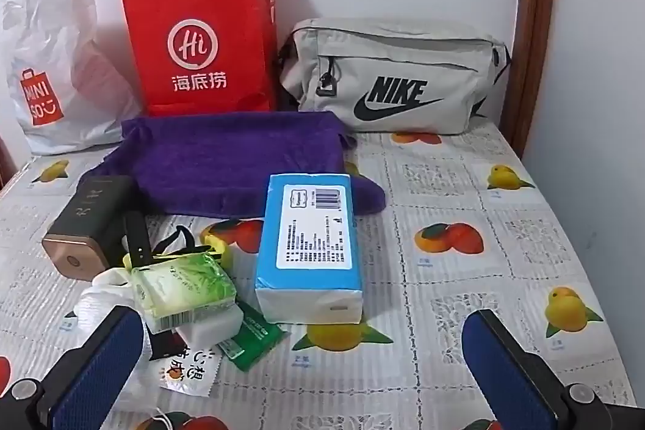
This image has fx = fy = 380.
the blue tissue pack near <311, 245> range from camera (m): 0.331
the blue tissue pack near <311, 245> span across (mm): 88
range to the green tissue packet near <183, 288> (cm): 27.8
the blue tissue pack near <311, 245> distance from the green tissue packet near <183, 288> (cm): 11.7
